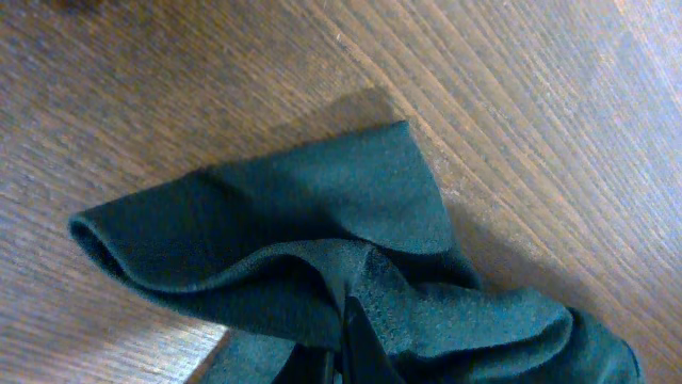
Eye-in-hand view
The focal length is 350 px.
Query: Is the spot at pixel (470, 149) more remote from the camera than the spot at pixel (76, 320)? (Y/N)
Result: Y
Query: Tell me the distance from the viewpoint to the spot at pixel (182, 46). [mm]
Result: 84 millimeters
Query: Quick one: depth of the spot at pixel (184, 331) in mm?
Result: 90 millimeters
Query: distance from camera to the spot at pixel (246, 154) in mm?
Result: 93 millimeters
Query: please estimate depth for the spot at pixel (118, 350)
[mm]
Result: 84 millimeters
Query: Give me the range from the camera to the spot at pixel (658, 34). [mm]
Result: 168 millimeters
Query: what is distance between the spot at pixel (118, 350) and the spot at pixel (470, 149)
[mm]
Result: 122 millimeters
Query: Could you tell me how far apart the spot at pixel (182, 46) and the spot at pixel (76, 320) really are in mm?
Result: 70 millimeters
